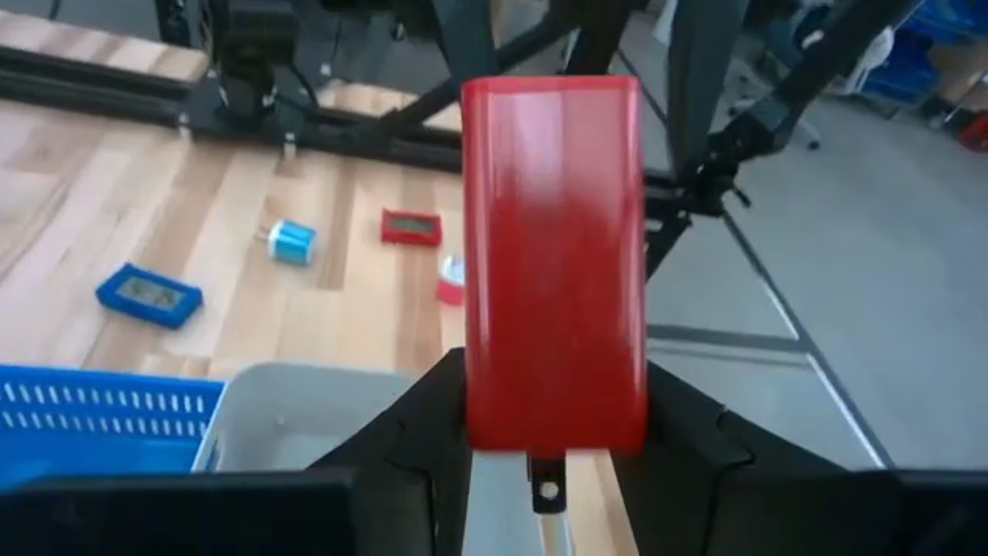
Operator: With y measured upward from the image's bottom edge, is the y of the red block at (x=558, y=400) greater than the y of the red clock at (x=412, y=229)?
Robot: No.
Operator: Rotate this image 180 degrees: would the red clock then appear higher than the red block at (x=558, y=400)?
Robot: No.
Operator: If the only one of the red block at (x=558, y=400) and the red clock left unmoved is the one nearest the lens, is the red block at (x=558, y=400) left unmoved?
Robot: Yes.
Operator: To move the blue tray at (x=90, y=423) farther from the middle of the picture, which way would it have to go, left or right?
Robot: Left.
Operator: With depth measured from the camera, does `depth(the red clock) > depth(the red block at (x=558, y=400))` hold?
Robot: Yes.
